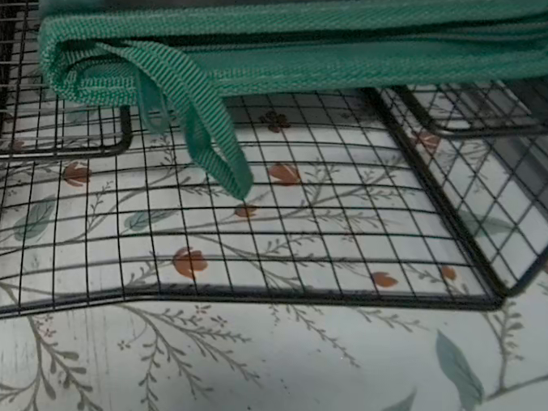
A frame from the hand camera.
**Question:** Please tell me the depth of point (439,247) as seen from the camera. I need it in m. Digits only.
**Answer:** 0.285

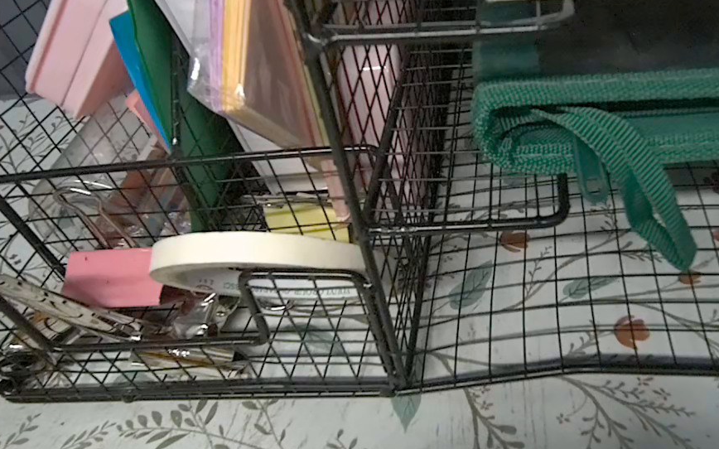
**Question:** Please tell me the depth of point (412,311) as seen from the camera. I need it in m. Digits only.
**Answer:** 0.252

